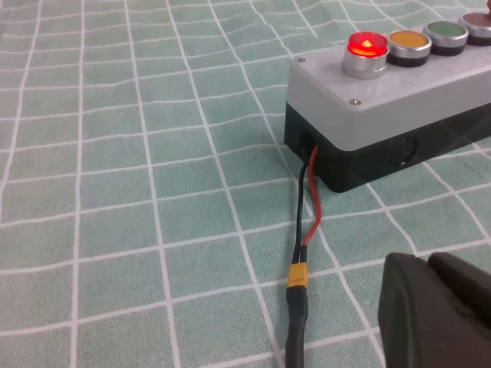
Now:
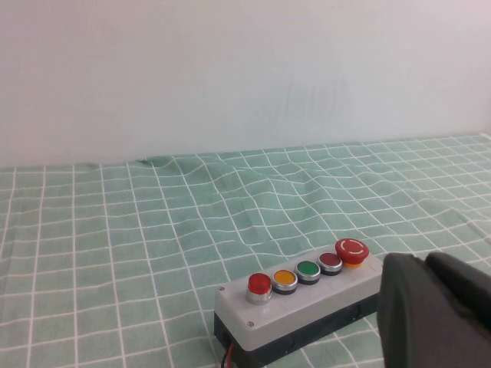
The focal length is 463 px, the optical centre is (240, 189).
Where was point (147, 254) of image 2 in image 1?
[183, 52]
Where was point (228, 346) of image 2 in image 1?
[308, 155]
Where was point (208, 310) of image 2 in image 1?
[273, 115]
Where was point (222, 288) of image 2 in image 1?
[302, 60]
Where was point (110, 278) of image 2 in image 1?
[131, 76]
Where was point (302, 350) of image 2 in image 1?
[426, 164]
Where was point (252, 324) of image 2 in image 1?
[357, 103]
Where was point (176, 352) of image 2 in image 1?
[228, 162]
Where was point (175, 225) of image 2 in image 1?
[221, 21]
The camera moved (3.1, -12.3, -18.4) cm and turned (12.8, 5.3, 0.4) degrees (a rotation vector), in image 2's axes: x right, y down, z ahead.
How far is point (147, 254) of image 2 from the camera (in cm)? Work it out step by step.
Same point in image 1: (183, 52)
Lens distortion: small
With the camera's turn undone = (183, 52) rotated by (-12.8, -5.3, -0.4) degrees = (141, 159)
Parallax in y = 159 - 254 = -95 px
Pixels from centre = 159 - 189 = -30 px
Depth = (focal length * move down - pixels from centre * move ahead) / parallax = (463 * (-12.3) - (-30) * (-18.4)) / (-95) = (-5694.9 - 552) / (-95) = -6246.9 / (-95) = 65.8 cm
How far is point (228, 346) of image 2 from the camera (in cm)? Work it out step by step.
Same point in image 1: (308, 155)
Lens distortion: small
With the camera's turn undone = (308, 155) rotated by (-12.8, -5.3, -0.4) degrees = (265, 259)
Parallax in y = 259 - 346 = -87 px
Pixels from centre = 259 - 189 = 70 px
Depth = (focal length * move down - pixels from centre * move ahead) / parallax = (463 * (-12.3) - 70 * (-18.4)) / (-87) = (-5694.9 - (-1288)) / (-87) = -4406.9 / (-87) = 50.7 cm
